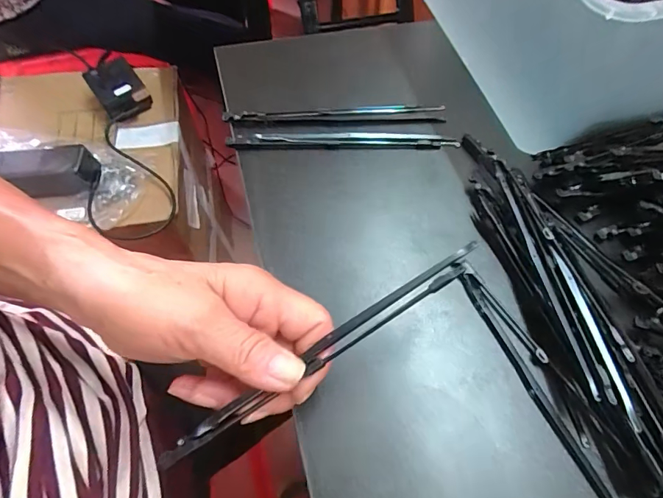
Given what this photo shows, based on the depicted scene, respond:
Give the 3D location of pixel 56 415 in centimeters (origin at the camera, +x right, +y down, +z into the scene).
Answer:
(-17.3, 10.6, 28.2)

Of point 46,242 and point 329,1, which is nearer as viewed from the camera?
point 46,242

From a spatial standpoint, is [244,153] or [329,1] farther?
[329,1]

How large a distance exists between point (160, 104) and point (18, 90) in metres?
0.243

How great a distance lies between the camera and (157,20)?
894 millimetres

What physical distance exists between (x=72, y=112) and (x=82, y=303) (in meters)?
0.659

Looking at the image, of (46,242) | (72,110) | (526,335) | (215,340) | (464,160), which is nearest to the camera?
(215,340)

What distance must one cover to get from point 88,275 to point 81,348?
0.474ft

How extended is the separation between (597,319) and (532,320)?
4.0 cm

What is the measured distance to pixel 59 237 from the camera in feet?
0.735

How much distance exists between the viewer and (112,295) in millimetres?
202

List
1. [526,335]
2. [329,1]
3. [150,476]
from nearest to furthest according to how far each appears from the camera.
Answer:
[526,335], [150,476], [329,1]

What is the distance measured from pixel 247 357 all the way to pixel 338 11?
99.6 cm

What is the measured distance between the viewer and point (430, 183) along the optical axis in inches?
13.38

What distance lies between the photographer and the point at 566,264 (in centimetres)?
26.2

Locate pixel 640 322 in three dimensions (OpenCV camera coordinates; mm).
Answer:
(203, 48, 255)

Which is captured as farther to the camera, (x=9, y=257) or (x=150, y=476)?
(x=150, y=476)

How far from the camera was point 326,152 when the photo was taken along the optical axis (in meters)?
0.349

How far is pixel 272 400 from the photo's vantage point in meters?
0.215

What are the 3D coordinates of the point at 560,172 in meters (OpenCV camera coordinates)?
(0.178, -0.059, 0.308)

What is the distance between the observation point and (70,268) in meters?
0.214

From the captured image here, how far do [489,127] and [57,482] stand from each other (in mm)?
459

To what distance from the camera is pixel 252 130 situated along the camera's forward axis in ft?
1.158
